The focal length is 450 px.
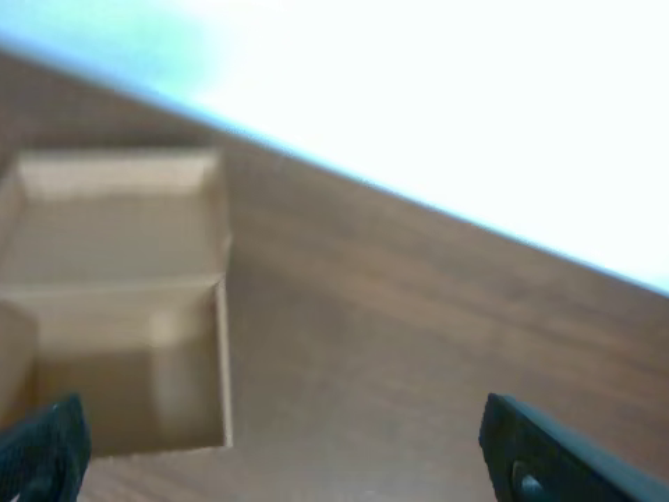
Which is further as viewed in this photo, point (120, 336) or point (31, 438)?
point (120, 336)

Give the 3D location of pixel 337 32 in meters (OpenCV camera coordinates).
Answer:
(0.002, -0.183, 0.379)

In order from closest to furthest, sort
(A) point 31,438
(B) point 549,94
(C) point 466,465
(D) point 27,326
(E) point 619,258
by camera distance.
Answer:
1. (A) point 31,438
2. (B) point 549,94
3. (D) point 27,326
4. (C) point 466,465
5. (E) point 619,258

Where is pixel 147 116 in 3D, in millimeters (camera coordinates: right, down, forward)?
(-226, -162, 523)

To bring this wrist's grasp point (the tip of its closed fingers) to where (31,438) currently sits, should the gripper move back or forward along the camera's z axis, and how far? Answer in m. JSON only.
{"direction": "back", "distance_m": 0.025}

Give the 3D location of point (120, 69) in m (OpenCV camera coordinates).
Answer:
(-0.258, -0.219, 0.517)

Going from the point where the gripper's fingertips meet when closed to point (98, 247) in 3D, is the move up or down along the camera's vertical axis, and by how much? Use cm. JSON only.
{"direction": "up", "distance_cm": 3.8}

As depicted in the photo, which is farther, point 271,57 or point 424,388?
point 424,388

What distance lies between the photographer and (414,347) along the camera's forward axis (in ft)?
1.624

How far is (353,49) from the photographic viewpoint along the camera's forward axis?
0.390m

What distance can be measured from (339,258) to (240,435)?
0.212 meters

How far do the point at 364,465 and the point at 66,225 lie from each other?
0.367 meters

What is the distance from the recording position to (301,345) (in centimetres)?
47.1

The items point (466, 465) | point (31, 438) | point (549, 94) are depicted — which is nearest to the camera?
point (31, 438)

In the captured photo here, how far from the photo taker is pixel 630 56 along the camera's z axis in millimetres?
326

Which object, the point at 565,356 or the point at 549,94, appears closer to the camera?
the point at 549,94

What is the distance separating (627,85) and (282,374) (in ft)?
1.236

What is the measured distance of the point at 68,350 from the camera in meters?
0.421

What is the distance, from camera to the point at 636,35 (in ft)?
1.024

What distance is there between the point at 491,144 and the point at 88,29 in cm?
44.3

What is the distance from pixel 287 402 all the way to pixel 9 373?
0.252 m

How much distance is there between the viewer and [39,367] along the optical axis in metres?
0.410

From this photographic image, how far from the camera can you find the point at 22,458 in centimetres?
6.7

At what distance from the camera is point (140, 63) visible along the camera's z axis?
1.626 feet

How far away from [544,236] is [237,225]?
358 mm

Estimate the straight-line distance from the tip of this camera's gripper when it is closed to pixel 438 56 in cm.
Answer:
34.9

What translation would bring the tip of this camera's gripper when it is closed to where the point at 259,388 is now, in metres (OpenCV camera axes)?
(-0.066, 0.103, 0.354)
